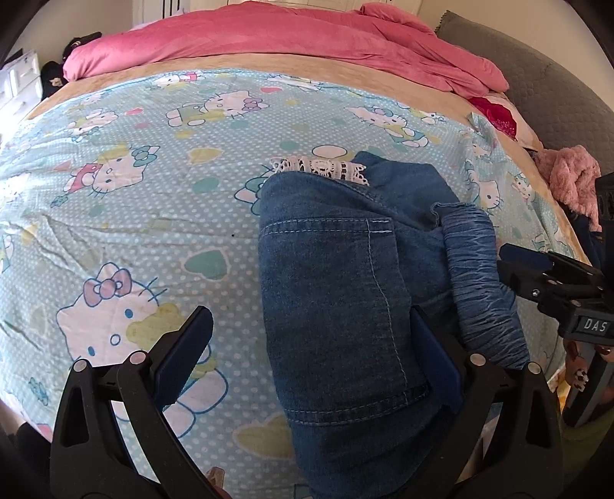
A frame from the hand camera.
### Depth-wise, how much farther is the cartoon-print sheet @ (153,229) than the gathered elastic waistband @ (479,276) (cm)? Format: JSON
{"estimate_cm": 5.4}

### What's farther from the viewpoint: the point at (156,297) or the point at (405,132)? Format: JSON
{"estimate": "point at (405,132)"}

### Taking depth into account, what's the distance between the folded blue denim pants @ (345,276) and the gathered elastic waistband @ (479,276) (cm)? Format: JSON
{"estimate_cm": 6.8}

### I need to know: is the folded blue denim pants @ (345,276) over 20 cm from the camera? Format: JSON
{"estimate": false}

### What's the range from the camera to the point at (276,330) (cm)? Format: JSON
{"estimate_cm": 10.0}

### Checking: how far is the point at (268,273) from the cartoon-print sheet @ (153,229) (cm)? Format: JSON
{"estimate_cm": 10.2}

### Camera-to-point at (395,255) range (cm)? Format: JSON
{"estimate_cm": 10.9}

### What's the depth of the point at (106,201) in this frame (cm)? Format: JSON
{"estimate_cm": 15.3}

